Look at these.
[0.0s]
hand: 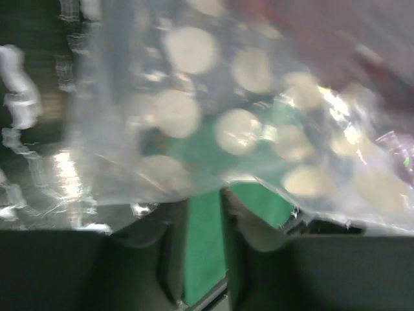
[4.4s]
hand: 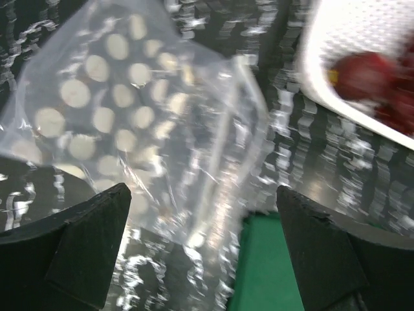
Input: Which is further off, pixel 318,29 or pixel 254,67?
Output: pixel 254,67
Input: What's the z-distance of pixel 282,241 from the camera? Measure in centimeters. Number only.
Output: 36.0
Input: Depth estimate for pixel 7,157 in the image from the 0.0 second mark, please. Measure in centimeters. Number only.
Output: 17.0
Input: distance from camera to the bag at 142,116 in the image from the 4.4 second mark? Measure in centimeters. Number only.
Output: 34.2
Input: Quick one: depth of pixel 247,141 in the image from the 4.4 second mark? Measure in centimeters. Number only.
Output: 35.8
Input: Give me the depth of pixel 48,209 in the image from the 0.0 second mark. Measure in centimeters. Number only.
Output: 19.5
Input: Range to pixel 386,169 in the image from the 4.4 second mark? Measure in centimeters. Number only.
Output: 38.0
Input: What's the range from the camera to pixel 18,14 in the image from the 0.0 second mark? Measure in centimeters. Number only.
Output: 15.8
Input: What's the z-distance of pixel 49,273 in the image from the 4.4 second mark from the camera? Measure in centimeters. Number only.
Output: 7.3
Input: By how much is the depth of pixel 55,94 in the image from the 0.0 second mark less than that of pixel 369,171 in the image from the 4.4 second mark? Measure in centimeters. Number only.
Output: 19.7
